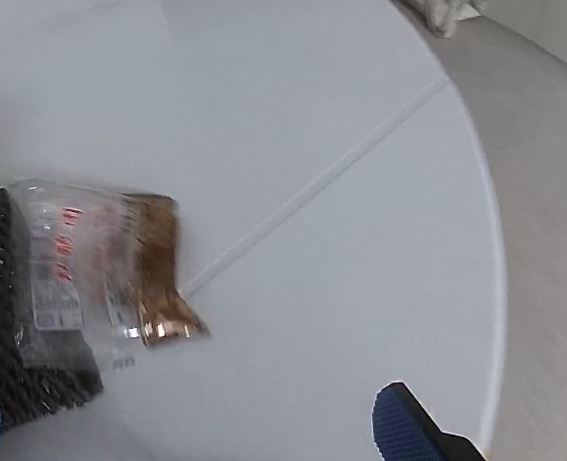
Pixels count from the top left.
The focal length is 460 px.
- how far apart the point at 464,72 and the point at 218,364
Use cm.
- 152.1 centimeters
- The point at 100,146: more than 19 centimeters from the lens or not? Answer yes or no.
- yes
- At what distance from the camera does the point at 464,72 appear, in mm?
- 1435 millimeters
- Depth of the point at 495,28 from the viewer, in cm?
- 156.9 centimeters
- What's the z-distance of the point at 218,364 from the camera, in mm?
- 218 millimeters
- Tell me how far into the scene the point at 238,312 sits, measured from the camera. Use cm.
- 23.2 centimeters
